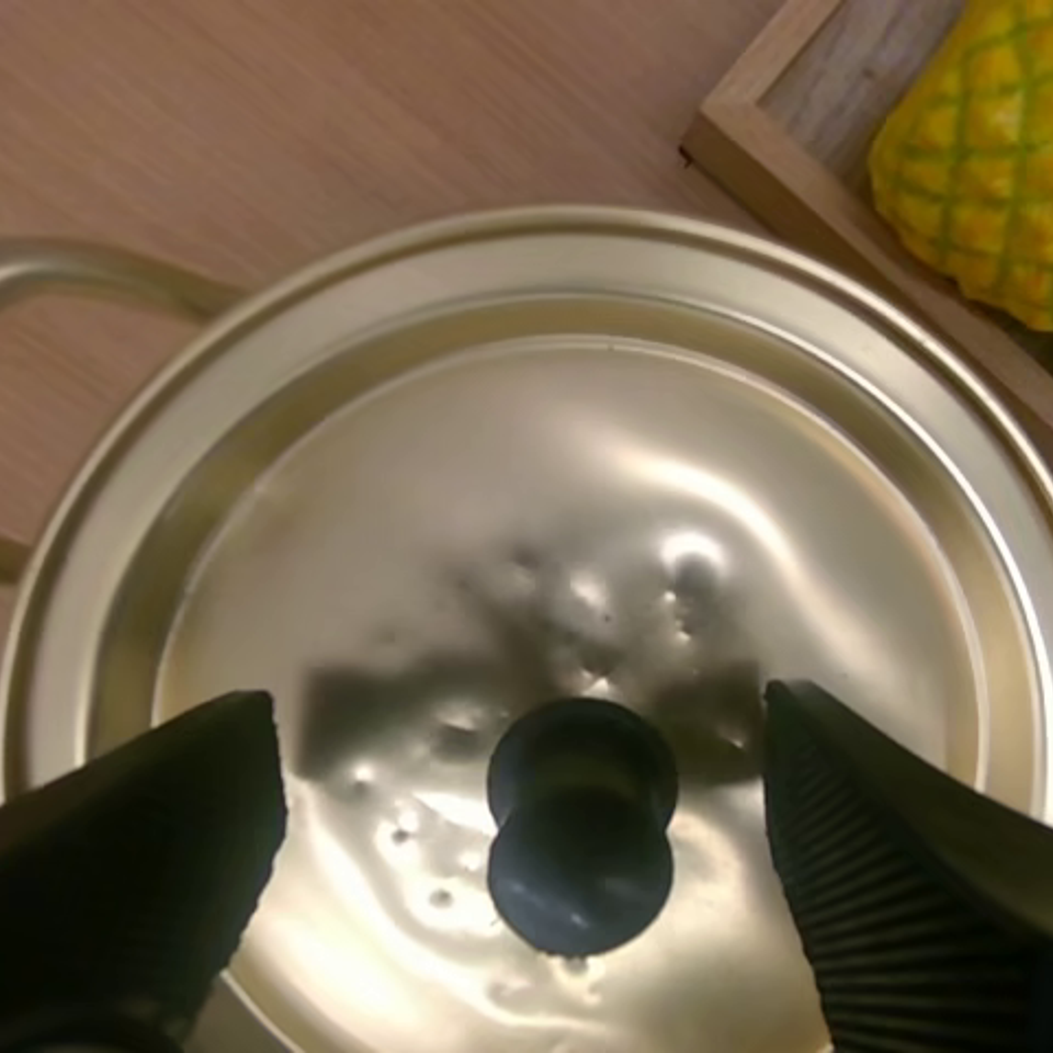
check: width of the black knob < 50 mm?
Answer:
Yes.
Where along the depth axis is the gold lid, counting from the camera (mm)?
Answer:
130
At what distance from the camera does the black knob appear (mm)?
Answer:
100
